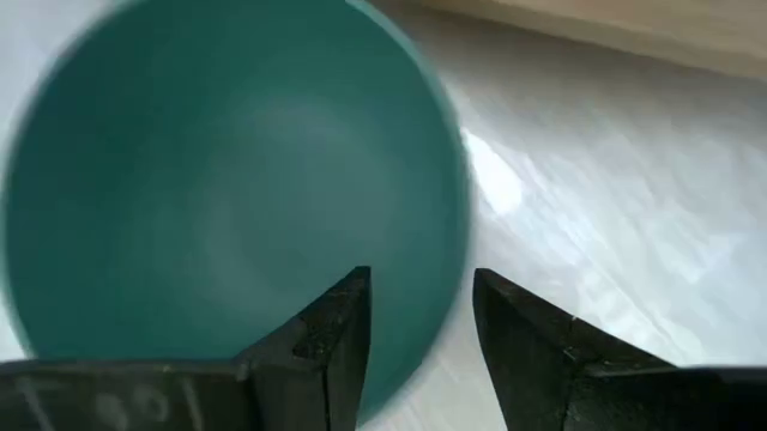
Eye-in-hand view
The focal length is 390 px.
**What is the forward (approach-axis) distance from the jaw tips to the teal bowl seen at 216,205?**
2.8 in

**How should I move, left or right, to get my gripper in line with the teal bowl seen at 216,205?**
Left

